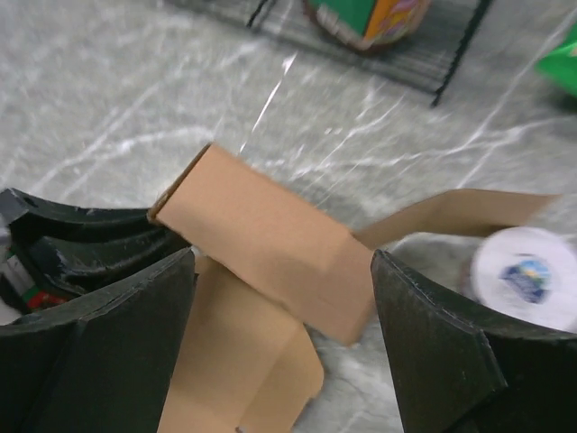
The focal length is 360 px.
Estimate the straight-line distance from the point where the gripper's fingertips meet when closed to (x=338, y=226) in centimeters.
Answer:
7.8

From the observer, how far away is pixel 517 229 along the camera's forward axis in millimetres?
244

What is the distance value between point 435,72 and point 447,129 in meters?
0.063

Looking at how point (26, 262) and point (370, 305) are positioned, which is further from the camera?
point (370, 305)

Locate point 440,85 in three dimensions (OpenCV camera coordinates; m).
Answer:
(0.144, -0.128, 0.349)

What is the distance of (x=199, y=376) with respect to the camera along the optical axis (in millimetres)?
291

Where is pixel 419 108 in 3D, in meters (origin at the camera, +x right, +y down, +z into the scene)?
(0.122, -0.103, 0.346)

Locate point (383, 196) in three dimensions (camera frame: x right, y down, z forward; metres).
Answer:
(0.081, -0.017, 0.326)

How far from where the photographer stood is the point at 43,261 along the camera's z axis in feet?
0.516

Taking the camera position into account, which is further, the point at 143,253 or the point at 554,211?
the point at 554,211

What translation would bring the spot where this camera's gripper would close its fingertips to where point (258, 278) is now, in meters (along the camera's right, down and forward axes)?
(-0.017, 0.020, 0.062)

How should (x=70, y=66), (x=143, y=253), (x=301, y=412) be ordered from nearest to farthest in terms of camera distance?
(x=143, y=253), (x=301, y=412), (x=70, y=66)

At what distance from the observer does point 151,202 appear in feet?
1.124

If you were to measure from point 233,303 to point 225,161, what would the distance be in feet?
0.438

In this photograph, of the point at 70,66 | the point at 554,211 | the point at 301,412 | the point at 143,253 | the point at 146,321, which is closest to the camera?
the point at 146,321

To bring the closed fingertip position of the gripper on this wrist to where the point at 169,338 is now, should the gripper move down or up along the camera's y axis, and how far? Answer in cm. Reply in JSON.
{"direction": "down", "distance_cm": 2.4}

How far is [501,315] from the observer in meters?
0.082

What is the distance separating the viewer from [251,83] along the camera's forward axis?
36.8 centimetres

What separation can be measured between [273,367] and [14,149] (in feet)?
1.148

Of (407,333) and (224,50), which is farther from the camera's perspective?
(224,50)

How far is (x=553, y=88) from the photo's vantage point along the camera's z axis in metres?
0.340

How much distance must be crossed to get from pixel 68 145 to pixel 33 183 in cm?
5.1

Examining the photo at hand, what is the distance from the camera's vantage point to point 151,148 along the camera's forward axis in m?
0.358

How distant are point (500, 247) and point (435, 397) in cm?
19.5

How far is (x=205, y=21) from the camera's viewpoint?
39.5cm

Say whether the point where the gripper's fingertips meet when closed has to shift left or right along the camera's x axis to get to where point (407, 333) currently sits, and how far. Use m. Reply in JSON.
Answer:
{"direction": "right", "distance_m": 0.038}

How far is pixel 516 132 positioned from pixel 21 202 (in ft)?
1.261
